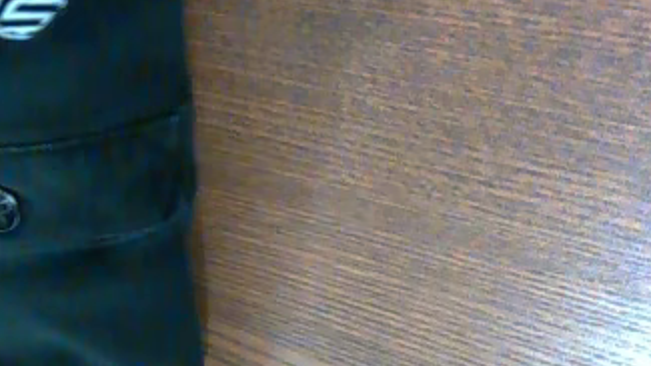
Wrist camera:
Compute the depth of the surface at <511, 171> in camera coordinates. In cm, please.
16.5cm
Find the depth of the surface at <519, 141>. In cm, please.
16.3cm
Find out if the surface at <531, 317> is farther than 30cm from the camera
Reply YES or NO.
NO
What is the depth value of the surface at <551, 277> (cm)?
16.9cm
